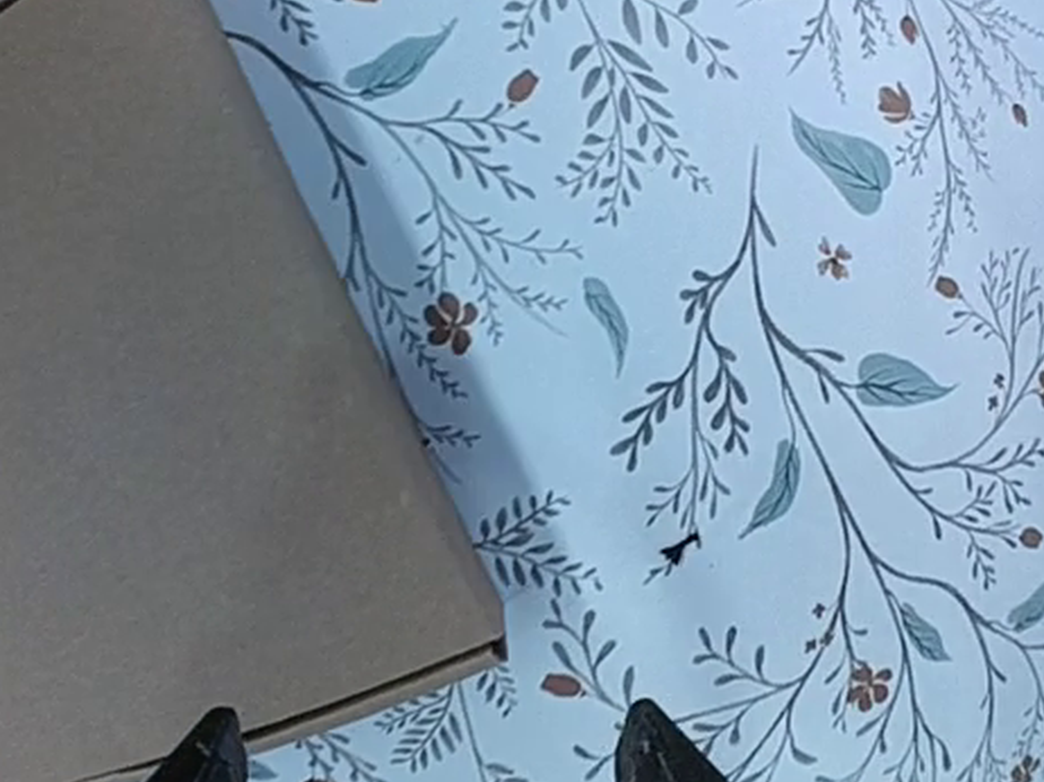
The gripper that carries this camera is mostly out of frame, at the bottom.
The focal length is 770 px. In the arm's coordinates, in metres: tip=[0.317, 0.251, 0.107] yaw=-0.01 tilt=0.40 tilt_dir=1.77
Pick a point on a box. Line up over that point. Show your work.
Box: at (138, 491)
Where the gripper would land: (457, 578)
Gap right in the picture: about -0.072 m
Gap up in the picture: about 0.018 m
Picture right, in the arm's axes = (cos(yaw), sin(yaw)) = (cos(-0.01), sin(-0.01)) = (1.000, -0.010)
Picture up, in the arm's axes = (-sin(yaw), cos(yaw)) = (0.010, 1.000)
Move = gap right * picture right + gap up * picture up = -0.072 * (1.000, -0.010) + 0.018 * (0.010, 1.000) = (-0.072, 0.019) m
Target = tip + move = (0.317, 0.251) + (-0.072, 0.019) = (0.245, 0.270) m
Length of the move = sqrt((-0.072)^2 + 0.019^2) = 0.074 m
Lined up before the move (within 0.02 m)? 0.074 >= 0.02, so no
